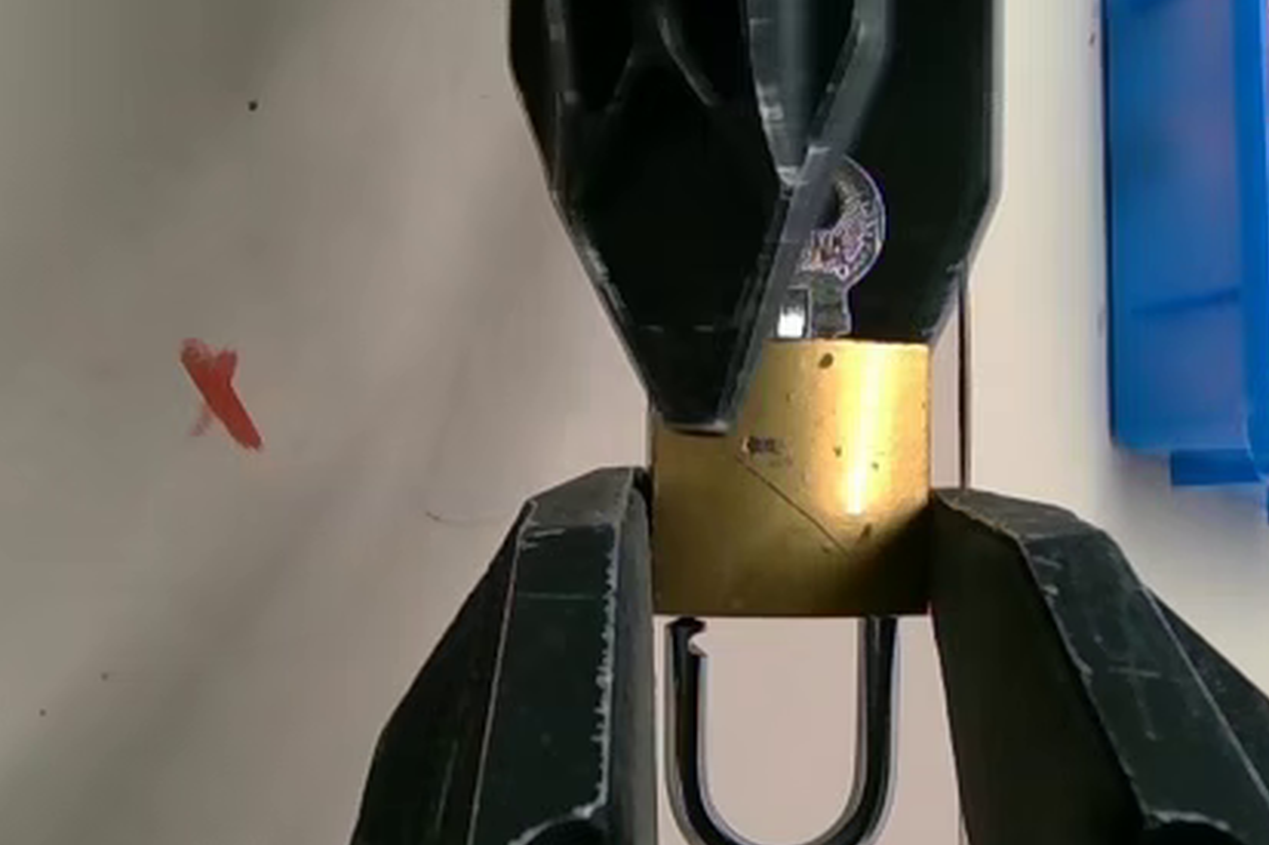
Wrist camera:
> Does the brass padlock at column 794, row 517 stretch wider than 1.4 centimeters? (yes/no)
yes
